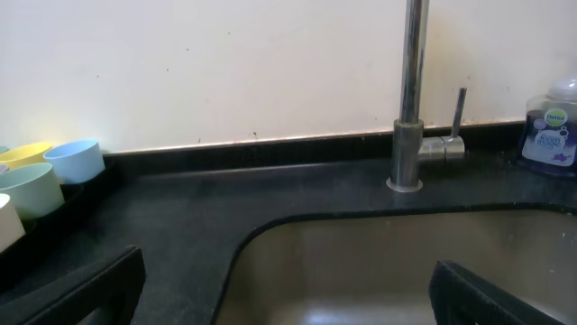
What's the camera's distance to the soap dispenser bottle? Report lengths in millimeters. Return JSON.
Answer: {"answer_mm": 415}
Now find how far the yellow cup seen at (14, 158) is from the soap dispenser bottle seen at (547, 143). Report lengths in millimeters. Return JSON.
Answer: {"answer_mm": 822}
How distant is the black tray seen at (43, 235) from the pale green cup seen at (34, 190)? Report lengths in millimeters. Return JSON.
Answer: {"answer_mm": 60}
